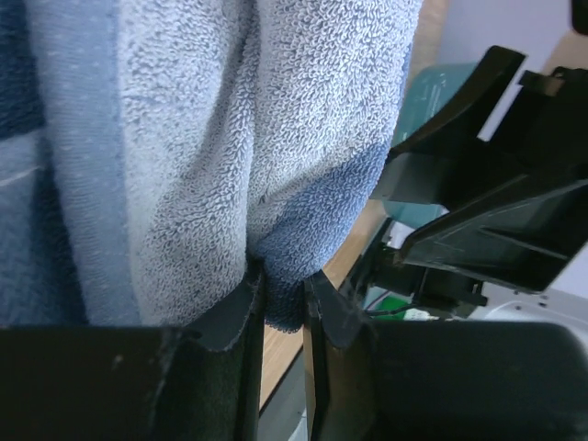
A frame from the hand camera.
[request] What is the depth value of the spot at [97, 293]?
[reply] 0.086 m
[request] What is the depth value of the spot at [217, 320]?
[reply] 0.082 m
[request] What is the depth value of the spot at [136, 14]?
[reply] 0.072 m
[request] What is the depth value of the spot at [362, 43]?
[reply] 0.104 m
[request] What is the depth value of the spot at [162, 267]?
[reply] 0.103 m
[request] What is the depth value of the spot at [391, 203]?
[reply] 0.490 m
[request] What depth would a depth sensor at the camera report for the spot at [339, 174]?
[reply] 0.121 m
